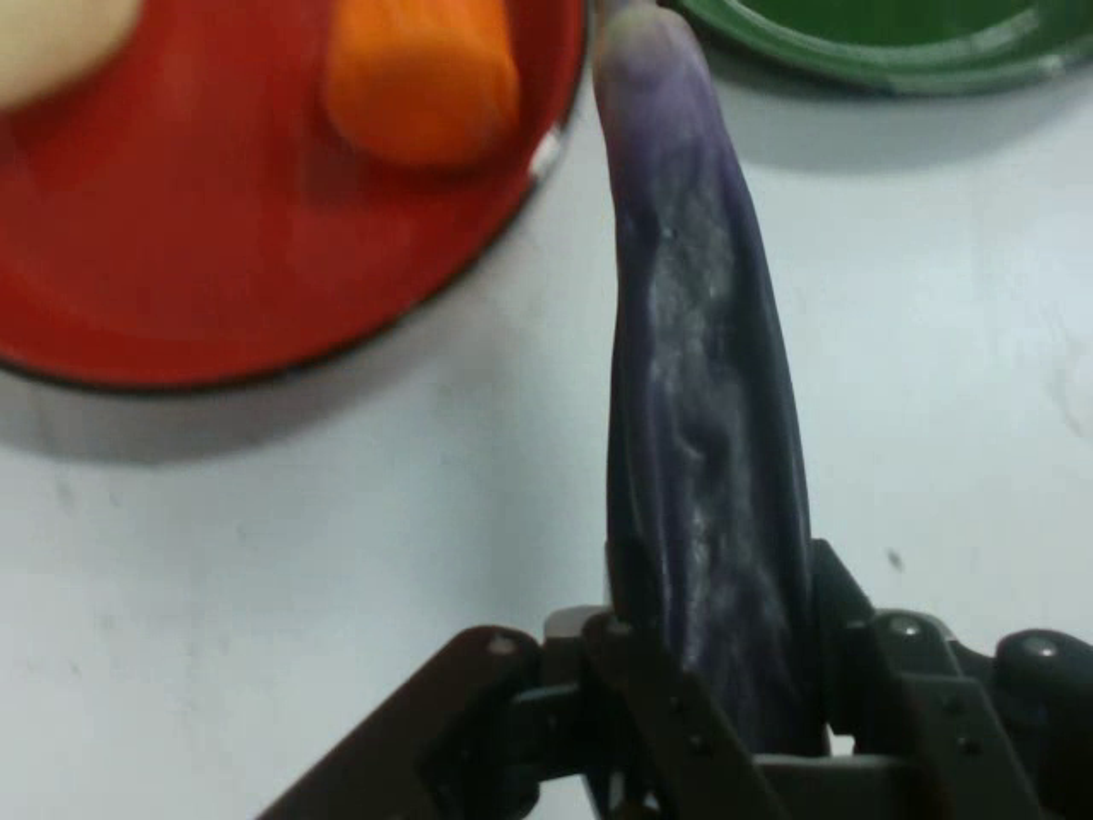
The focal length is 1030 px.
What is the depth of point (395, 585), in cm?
30.7
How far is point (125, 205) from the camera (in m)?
0.34
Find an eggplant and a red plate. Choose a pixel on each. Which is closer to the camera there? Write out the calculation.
Eggplant: at (707, 496), depth: about 16.7 cm
Red plate: at (198, 238), depth: about 33.8 cm
Compare the depths: 16.7 < 33.8
Closer: eggplant
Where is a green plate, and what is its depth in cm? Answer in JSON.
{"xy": [909, 46], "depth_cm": 34.2}
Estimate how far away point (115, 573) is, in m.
0.31
